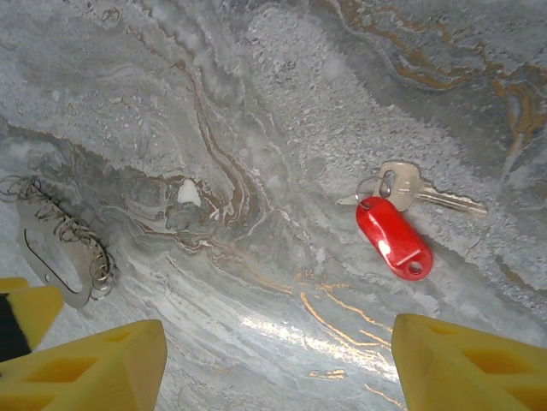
How far are the fingers' ends from the red tag at 394,237? Give it in inches. No need to be exact.
4 inches
